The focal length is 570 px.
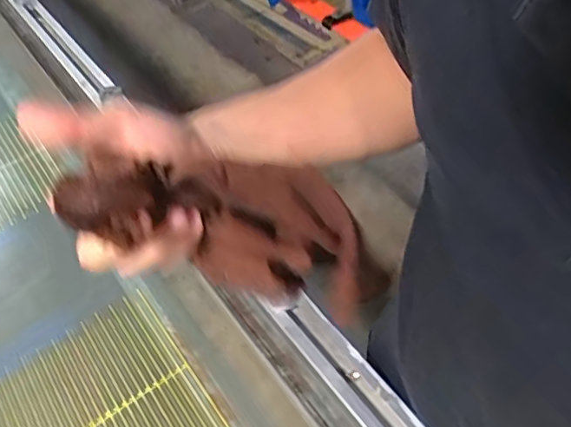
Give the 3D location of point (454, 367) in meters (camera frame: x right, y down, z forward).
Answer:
(0.122, 0.111, 0.411)

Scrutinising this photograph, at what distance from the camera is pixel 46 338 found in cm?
74.0

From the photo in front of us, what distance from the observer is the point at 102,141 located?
35.7 centimetres

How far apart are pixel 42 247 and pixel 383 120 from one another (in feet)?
1.857

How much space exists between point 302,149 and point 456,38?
179 mm

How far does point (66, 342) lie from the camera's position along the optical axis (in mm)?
709

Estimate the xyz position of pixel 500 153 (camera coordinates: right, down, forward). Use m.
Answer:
(0.108, -0.030, 0.287)

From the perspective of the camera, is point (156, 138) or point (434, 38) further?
point (156, 138)

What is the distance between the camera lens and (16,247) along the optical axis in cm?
81.5

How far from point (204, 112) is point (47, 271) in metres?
0.480

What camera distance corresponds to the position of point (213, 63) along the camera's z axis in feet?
7.931

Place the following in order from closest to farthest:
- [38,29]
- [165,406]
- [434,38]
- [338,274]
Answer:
[434,38] → [338,274] → [165,406] → [38,29]

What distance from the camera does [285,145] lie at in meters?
0.449

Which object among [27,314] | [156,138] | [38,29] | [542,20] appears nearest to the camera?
[542,20]

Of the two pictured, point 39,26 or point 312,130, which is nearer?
point 312,130

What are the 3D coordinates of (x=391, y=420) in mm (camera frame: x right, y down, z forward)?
(114, 223, 613)

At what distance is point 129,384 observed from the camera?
669 mm

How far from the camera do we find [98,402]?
65.7 centimetres

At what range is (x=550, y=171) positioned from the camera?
26.6cm

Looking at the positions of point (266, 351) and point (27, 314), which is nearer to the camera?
point (266, 351)

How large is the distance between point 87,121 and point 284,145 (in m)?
0.157

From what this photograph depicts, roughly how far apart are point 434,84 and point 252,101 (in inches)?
7.10

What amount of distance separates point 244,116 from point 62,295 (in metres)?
0.467
